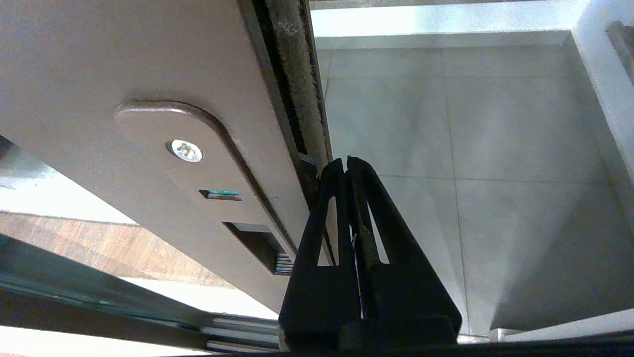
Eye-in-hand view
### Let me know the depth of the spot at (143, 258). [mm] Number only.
1187

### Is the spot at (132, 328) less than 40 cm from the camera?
No.

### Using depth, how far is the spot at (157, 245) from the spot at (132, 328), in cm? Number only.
55.1

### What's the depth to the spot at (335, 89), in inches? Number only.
60.2

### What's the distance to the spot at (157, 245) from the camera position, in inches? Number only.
47.3

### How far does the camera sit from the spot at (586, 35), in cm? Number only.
139.5

